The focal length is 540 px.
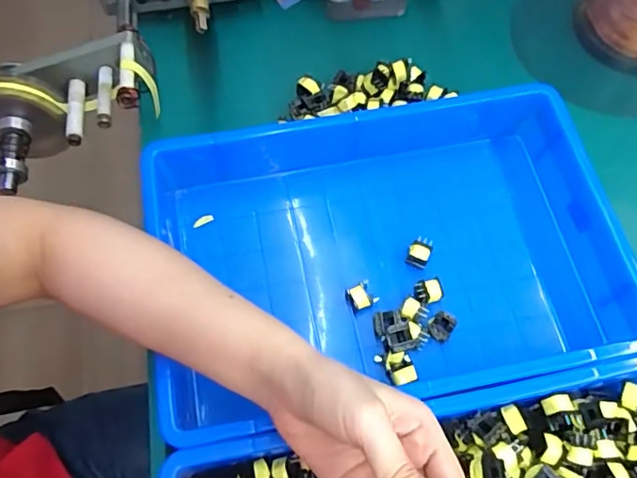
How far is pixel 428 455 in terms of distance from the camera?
28.1 cm

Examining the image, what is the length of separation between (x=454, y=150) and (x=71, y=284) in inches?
14.09

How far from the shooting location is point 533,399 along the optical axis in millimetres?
378

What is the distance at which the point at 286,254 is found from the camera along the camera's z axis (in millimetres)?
473

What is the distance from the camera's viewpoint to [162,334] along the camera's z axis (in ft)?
1.130

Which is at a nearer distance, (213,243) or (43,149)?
(213,243)

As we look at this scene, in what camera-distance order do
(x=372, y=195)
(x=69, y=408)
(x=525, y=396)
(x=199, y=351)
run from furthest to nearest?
(x=69, y=408) → (x=372, y=195) → (x=525, y=396) → (x=199, y=351)

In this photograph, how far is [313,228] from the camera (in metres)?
0.487

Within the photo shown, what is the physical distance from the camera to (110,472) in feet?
1.684

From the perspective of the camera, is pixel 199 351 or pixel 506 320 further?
pixel 506 320

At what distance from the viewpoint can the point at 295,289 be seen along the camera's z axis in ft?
1.502

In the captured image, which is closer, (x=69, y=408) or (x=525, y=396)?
(x=525, y=396)

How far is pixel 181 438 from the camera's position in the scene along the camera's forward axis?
0.359m

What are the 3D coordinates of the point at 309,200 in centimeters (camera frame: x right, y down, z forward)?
(-0.9, -3.5, 49.8)

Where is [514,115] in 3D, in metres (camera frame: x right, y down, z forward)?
(0.180, -0.114, 0.497)

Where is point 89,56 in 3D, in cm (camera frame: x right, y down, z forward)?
(-20.9, -16.6, 49.3)

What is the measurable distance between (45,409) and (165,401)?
10.82 inches

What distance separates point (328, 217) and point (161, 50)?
30.5 cm

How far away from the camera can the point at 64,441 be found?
1.704ft

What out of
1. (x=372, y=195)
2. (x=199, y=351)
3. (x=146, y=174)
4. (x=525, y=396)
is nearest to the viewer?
(x=199, y=351)

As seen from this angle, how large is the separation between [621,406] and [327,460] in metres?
0.232

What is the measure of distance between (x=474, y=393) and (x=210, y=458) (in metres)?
0.183

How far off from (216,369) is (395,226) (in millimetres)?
228
